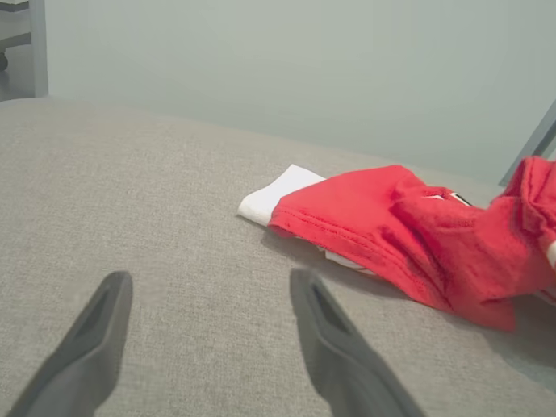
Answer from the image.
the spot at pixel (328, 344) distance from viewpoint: 79 millimeters
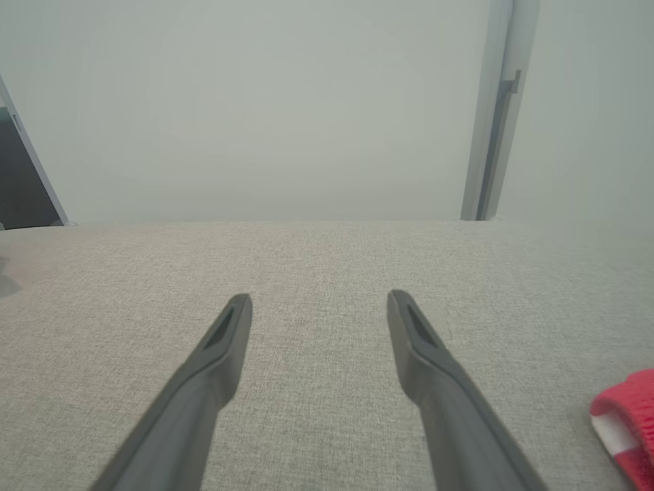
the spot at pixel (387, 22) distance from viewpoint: 572 millimeters
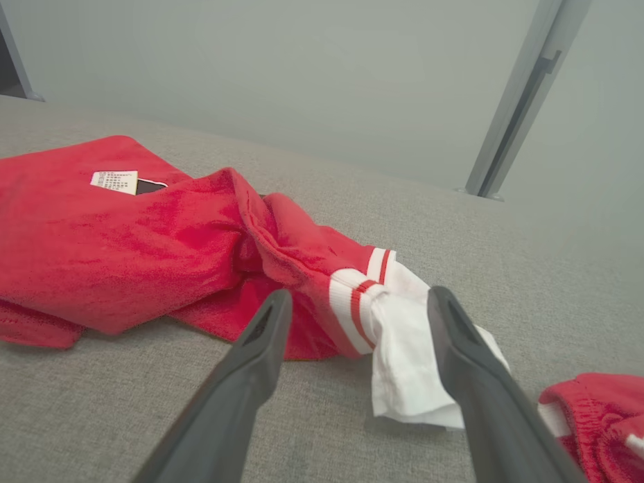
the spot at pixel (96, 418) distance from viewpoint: 160 millimeters
